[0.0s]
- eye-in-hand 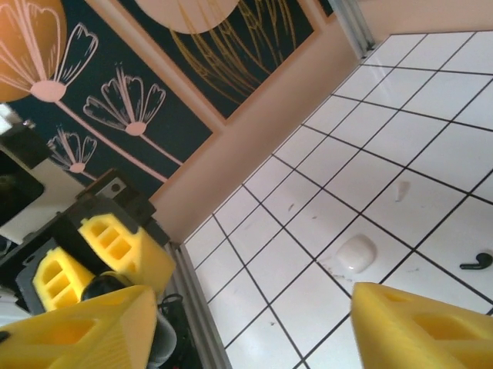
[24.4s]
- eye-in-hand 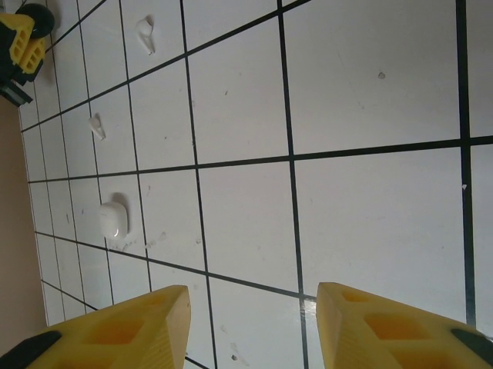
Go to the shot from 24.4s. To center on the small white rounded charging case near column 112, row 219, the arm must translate left.
